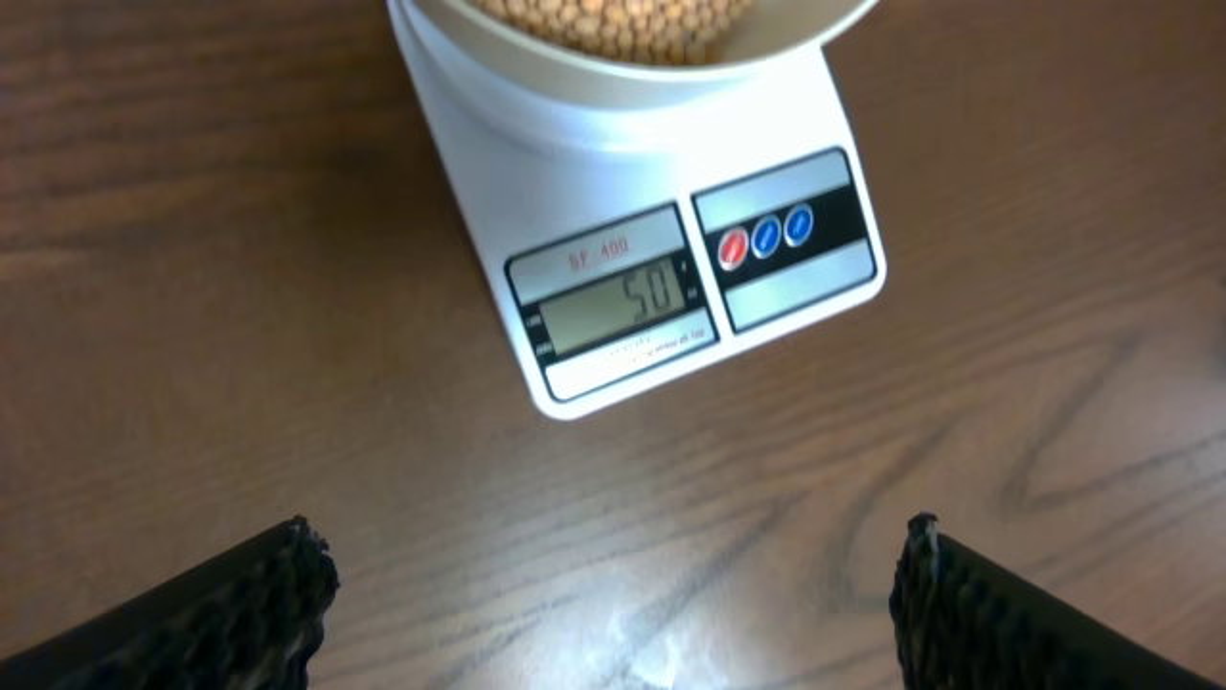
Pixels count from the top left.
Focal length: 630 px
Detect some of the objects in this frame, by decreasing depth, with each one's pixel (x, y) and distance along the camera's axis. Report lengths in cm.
- white digital kitchen scale: [623, 253]; 22.5 cm
- white bowl: [772, 29]; 19.0 cm

